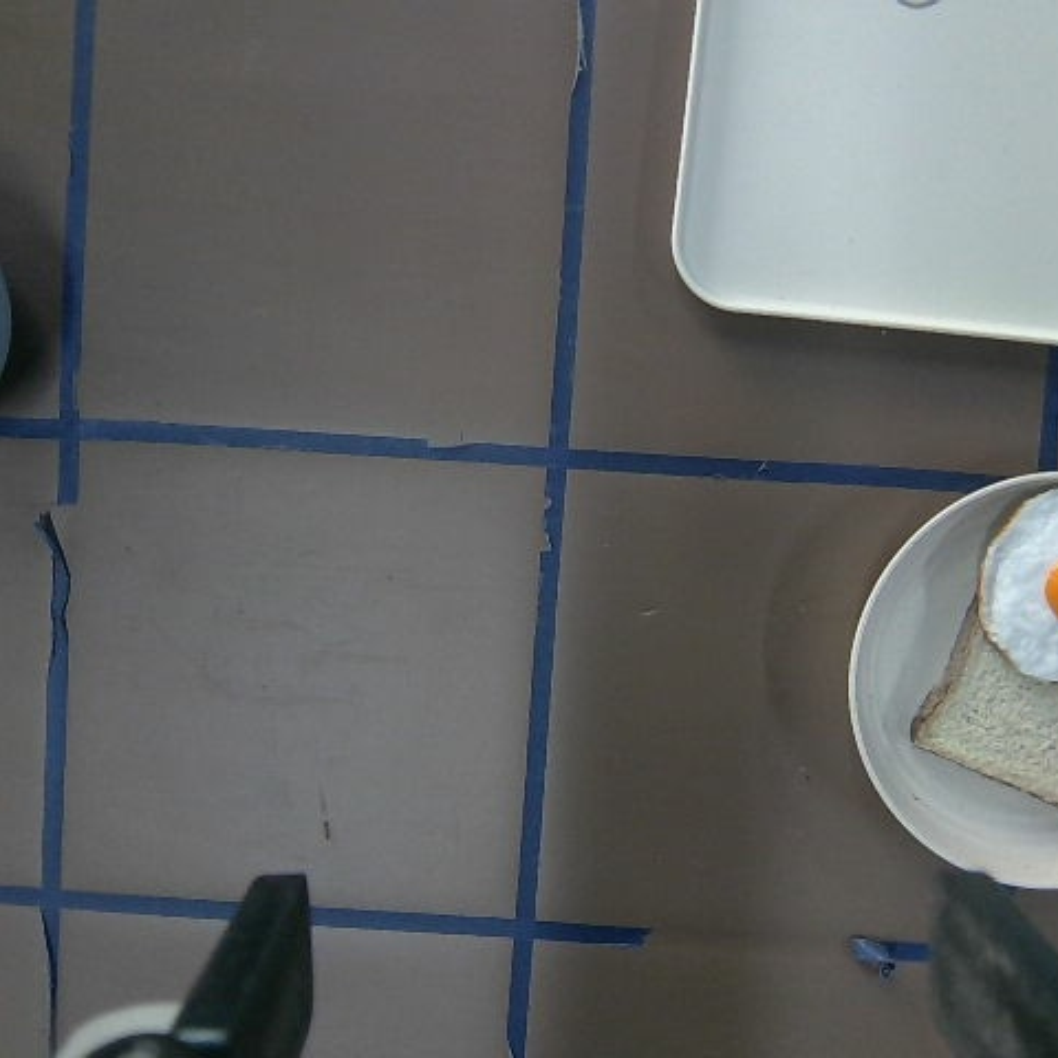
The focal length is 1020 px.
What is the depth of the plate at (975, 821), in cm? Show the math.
Actual span ≈ 19.8 cm
Edges: (1040, 474), (1040, 887)
Span in pixels = 887 − 474 = 413 px
Depth = focal length × actual span / span in pixels = 1020 × 19.8 / 413 = 48.9 cm
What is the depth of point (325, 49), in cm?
49.2
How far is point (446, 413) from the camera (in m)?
0.502
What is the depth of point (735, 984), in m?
0.519
